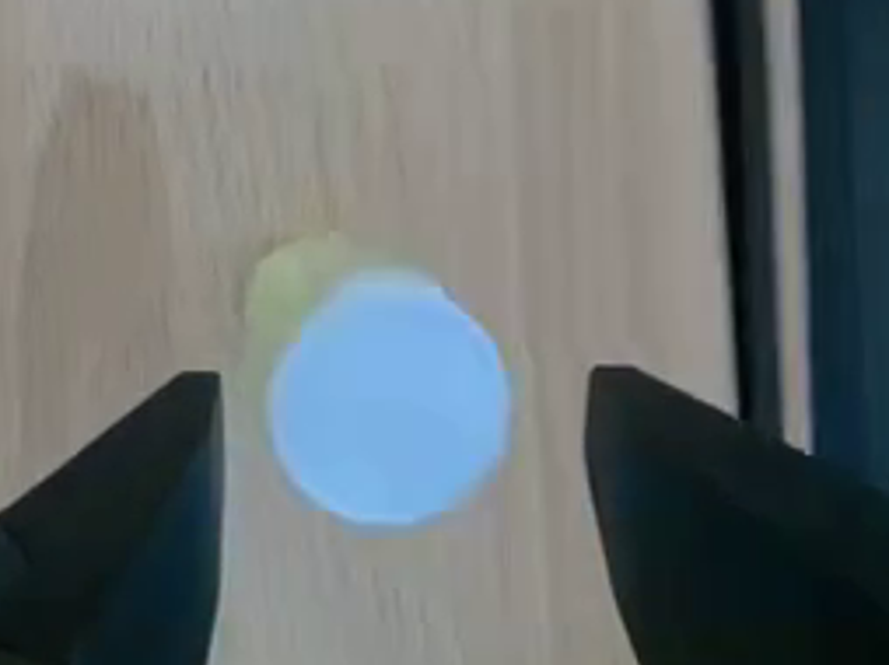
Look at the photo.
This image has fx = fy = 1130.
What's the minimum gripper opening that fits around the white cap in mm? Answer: 26 mm
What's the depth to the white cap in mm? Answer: 122 mm
